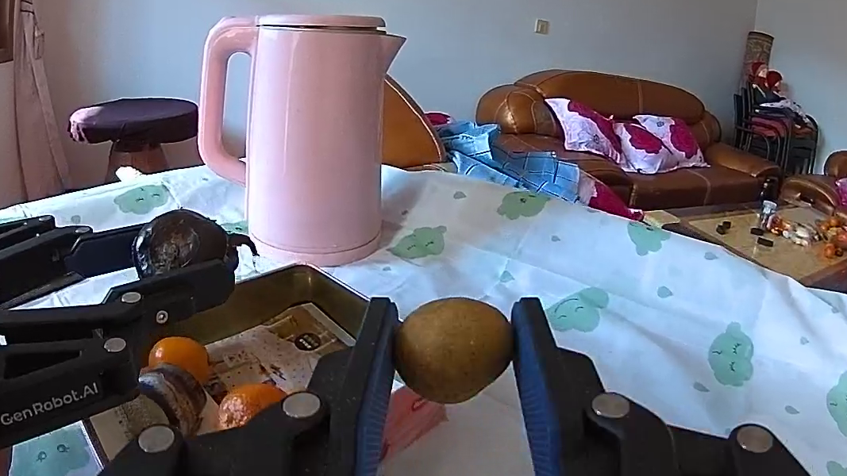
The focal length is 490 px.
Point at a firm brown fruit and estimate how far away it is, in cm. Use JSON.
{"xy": [455, 350], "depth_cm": 10.3}
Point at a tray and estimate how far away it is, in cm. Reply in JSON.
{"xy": [285, 287], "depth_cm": 34.4}
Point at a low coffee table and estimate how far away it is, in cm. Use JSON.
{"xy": [786, 242], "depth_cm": 153.7}
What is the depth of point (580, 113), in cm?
255.2
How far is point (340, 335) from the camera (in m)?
0.335
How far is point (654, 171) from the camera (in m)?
2.547
